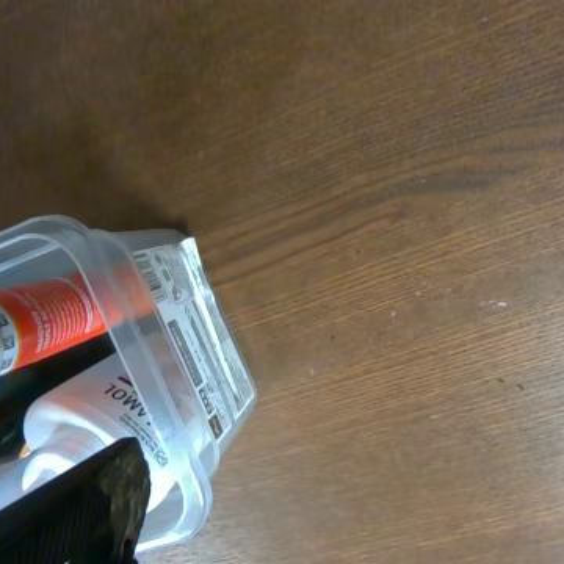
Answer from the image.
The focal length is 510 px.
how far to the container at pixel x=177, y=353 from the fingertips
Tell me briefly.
Close to 13.7 centimetres.
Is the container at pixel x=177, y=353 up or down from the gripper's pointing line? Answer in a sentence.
In the gripper frame, the vertical direction toward the container at pixel x=177, y=353 is down.
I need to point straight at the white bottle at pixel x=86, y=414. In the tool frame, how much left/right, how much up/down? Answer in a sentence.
It's 10.4 centimetres to the left and 5.5 centimetres down in the gripper's frame.
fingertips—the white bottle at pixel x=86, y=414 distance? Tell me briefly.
approx 14.3 centimetres
